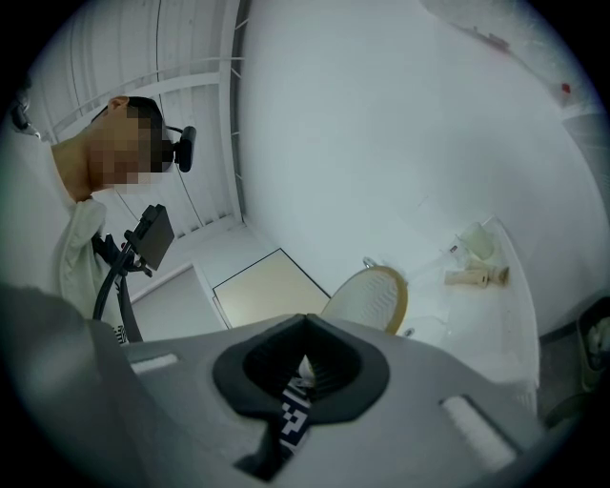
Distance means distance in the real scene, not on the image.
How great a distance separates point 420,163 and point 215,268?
2.186 m

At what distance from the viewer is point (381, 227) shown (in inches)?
24.70

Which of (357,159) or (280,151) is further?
(280,151)

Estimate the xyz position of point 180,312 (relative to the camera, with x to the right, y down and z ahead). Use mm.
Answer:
(-1700, 942, 1448)

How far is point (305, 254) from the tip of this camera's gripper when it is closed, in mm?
1191

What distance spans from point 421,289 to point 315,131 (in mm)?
901

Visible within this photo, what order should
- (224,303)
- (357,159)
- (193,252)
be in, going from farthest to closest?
(193,252) > (224,303) > (357,159)

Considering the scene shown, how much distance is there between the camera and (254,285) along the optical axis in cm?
137.7

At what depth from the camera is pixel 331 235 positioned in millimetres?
926

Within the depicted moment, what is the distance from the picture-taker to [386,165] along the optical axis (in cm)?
48.2

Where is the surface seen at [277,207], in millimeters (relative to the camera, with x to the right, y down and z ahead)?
(-269, -320, 1283)

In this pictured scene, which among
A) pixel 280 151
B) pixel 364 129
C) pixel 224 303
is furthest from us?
pixel 224 303

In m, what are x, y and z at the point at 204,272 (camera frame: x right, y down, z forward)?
(-1.376, 0.402, 1.670)

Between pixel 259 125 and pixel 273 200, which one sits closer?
pixel 259 125

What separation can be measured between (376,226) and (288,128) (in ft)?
2.518

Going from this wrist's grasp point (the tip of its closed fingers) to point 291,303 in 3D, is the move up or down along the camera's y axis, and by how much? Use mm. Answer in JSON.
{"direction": "down", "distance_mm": 521}

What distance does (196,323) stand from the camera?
4.618 feet

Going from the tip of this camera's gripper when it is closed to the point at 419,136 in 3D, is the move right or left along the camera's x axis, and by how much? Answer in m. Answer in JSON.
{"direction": "right", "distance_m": 0.383}

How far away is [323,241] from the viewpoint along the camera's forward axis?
40.07 inches

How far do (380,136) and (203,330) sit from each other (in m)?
2.340

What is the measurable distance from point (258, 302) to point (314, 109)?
150.3 cm

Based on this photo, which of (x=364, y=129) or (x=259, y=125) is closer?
(x=364, y=129)

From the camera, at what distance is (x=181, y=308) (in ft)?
4.852

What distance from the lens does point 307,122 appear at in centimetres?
62.7

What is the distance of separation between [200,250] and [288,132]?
2.005m

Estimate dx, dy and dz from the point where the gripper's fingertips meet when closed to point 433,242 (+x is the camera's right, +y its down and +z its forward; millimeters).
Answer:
(509, -51, 360)

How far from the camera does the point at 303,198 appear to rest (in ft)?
3.150
